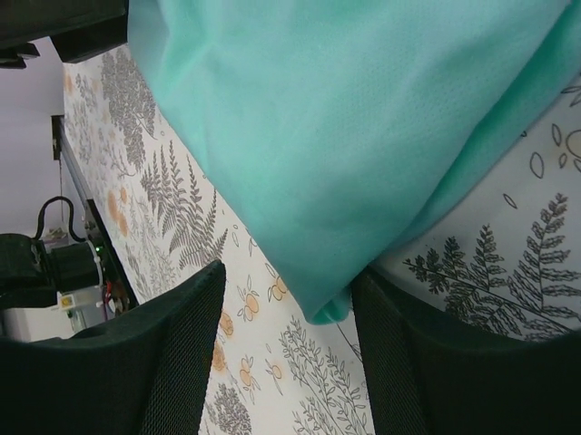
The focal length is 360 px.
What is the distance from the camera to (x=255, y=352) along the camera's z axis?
228mm

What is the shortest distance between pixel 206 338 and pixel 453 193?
0.300 ft

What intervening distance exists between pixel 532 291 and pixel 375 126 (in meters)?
0.067

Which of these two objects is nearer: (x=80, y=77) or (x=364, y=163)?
(x=364, y=163)

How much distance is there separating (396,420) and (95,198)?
0.517 m

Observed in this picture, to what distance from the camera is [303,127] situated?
13.2cm

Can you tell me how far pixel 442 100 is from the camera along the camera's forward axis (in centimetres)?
9.4

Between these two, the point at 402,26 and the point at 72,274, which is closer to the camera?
the point at 402,26

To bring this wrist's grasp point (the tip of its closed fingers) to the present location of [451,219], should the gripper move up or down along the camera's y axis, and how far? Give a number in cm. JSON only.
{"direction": "up", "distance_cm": 2.0}

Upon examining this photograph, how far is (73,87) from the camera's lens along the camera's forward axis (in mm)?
498

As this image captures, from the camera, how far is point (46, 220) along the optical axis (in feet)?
2.466

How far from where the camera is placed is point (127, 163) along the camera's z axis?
365 mm

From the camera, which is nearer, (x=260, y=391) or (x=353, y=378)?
(x=353, y=378)

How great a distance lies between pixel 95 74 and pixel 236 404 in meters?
0.381

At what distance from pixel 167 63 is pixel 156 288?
22.9cm

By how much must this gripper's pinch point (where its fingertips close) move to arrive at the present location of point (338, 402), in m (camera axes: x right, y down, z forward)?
(0.025, 0.071, 0.026)

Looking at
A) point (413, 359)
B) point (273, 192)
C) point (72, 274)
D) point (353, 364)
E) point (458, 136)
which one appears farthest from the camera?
point (72, 274)

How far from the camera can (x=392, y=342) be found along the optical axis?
0.291 ft

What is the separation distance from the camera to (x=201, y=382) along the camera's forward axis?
10.9cm

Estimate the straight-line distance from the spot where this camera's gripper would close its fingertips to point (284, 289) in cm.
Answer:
4.8

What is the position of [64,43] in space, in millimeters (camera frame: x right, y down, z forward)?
(-162, -128, 253)

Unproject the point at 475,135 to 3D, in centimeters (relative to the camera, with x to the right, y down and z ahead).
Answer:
(5.2, -2.5, 10.1)

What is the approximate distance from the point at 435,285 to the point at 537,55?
75 millimetres

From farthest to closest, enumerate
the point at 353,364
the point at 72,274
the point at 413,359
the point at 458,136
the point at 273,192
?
the point at 72,274 > the point at 353,364 > the point at 273,192 > the point at 458,136 > the point at 413,359

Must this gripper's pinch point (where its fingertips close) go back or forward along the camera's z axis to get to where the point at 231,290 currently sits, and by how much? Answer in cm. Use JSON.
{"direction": "forward", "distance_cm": 9.0}

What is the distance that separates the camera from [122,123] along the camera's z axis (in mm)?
357

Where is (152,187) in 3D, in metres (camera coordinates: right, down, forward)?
(-0.124, -0.031, 0.319)
